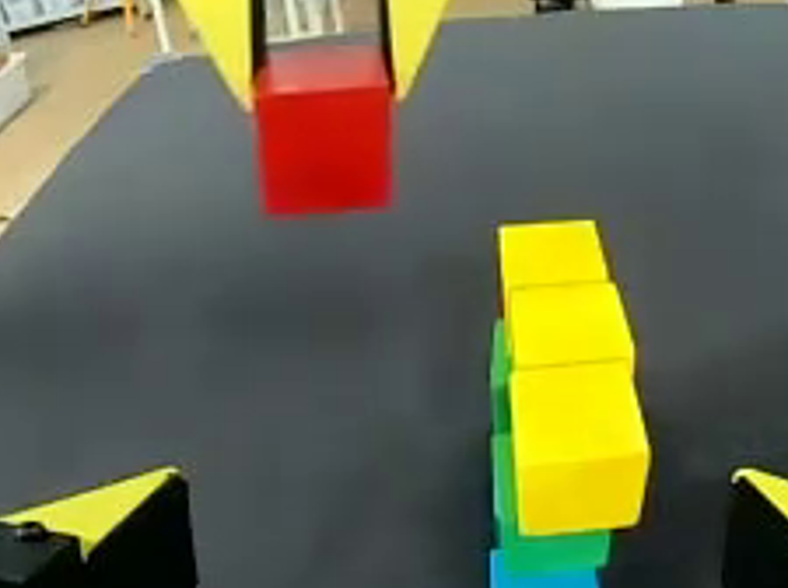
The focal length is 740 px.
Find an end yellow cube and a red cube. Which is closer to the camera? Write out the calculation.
End yellow cube: at (558, 250), depth ≈ 22.1 cm
Red cube: at (316, 92), depth ≈ 16.0 cm
Comparison: 16.0 < 22.1
Answer: red cube
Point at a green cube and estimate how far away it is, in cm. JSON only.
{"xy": [551, 554], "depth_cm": 18.6}
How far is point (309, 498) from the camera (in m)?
0.254
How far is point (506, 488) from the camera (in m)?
0.187
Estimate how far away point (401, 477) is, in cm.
26.0
